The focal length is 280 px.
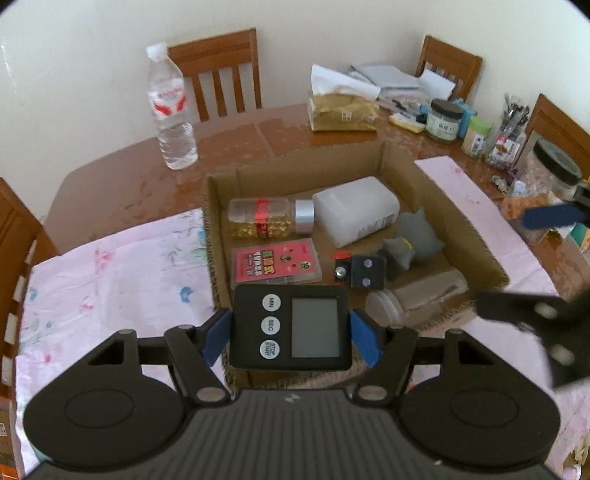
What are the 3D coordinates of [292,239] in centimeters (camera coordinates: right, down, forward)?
(0.0, -1.0, 30.8)

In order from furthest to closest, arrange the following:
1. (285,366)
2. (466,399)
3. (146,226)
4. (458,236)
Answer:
(146,226) → (458,236) → (285,366) → (466,399)

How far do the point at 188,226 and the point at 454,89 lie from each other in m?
1.322

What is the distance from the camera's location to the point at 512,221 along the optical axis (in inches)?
12.96

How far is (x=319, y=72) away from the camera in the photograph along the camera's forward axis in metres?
0.417

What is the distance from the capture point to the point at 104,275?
0.297 m

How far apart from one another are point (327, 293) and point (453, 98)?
1349 millimetres

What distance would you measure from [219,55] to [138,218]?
886 millimetres

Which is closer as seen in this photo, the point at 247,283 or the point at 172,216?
the point at 247,283

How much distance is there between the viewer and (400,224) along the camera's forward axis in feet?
0.864

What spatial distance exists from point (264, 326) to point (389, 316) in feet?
0.357

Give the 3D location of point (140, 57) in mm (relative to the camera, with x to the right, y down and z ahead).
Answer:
(-612, -771, 782)

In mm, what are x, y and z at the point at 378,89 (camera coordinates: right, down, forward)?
(149, -275, 401)

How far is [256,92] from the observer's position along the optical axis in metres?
1.029

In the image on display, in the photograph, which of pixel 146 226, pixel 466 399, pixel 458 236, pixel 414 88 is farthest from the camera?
pixel 414 88

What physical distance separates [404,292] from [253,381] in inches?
5.76

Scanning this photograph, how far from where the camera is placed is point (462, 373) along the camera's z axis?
0.060 m

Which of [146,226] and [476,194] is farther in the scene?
[476,194]

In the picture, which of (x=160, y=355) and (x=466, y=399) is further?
(x=160, y=355)

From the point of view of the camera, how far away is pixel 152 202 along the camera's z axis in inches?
15.17

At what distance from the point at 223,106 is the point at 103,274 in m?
0.985

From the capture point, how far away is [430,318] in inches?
7.81

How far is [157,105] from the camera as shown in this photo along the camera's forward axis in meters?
0.334
